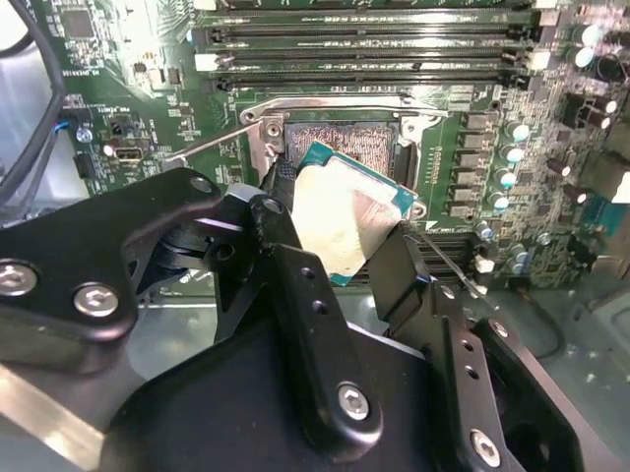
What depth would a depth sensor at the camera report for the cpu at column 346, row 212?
About 14.3 cm.
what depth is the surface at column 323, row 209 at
About 14.2 cm.
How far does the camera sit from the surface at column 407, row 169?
About 21.6 cm.
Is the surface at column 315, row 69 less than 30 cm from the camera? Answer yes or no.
Yes.
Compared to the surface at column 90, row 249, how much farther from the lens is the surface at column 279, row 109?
About 12.6 cm.
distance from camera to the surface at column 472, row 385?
About 8.0 cm.
